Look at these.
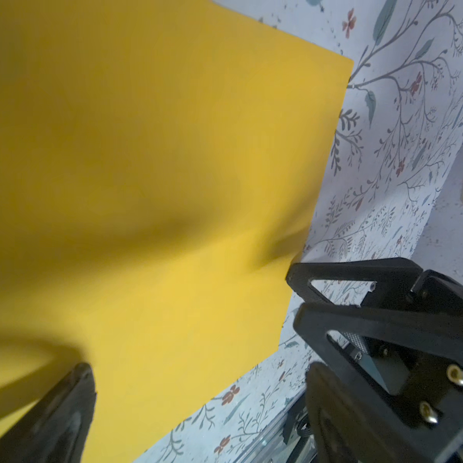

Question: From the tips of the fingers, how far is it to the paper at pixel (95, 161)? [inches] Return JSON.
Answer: {"result_in": 3.1}

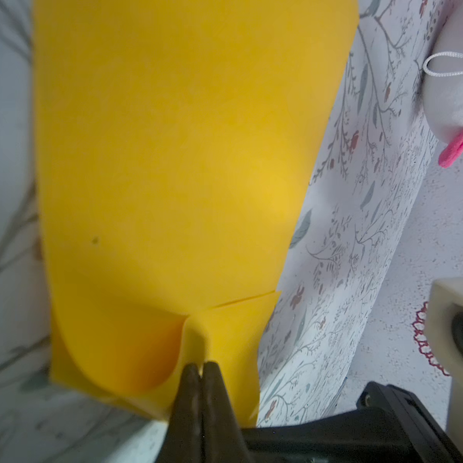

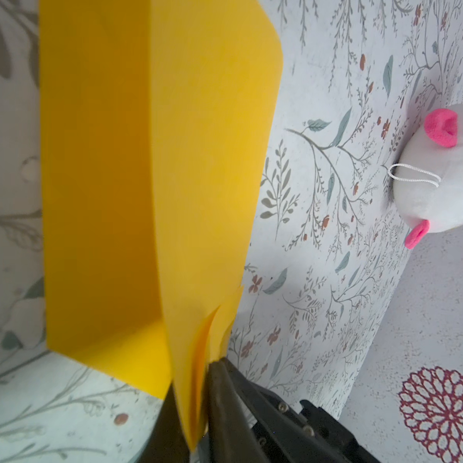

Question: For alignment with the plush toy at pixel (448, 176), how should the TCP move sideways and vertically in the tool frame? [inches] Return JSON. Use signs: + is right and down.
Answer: {"right_in": 9.0, "down_in": -0.9}

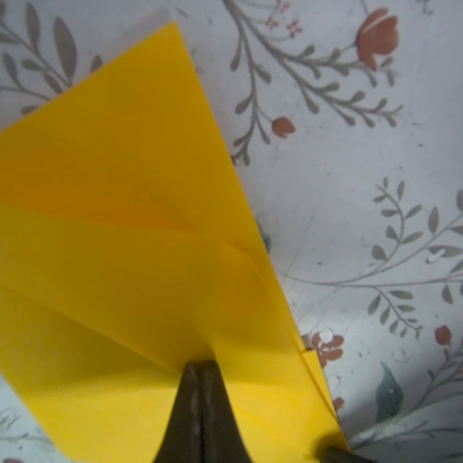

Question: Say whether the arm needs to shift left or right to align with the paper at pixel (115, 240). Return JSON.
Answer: {"result": "left"}

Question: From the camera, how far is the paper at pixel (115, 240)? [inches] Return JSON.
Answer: {"result_in": 3.0}

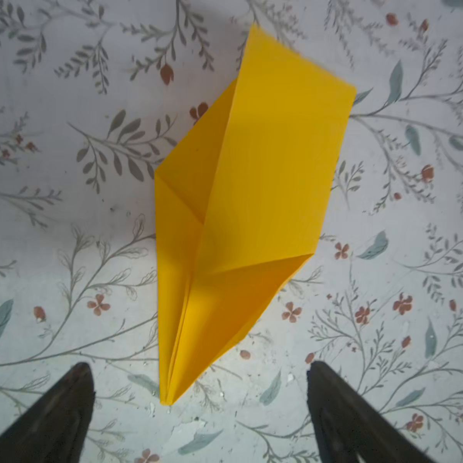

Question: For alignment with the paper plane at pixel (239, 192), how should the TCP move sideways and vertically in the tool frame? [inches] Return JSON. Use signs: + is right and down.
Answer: {"right_in": 0.7, "down_in": -1.9}

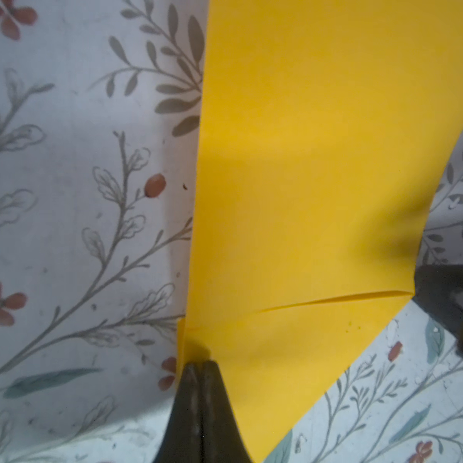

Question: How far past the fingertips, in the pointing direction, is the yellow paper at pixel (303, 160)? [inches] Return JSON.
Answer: {"result_in": 1.2}

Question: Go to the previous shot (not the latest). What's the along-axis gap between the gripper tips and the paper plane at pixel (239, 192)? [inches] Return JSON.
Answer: {"result_in": 2.2}

